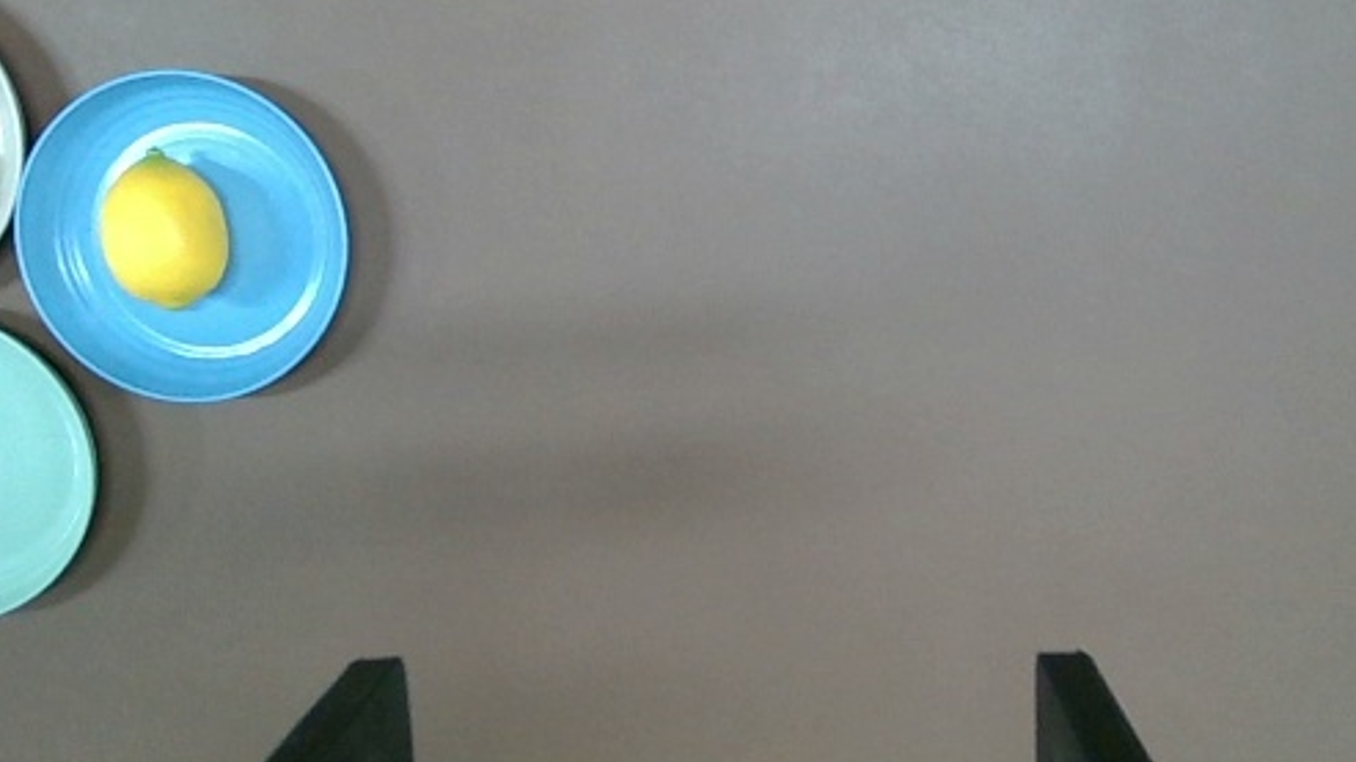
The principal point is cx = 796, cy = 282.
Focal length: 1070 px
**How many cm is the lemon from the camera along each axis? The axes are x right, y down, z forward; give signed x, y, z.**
-35.4, -3.1, 59.4

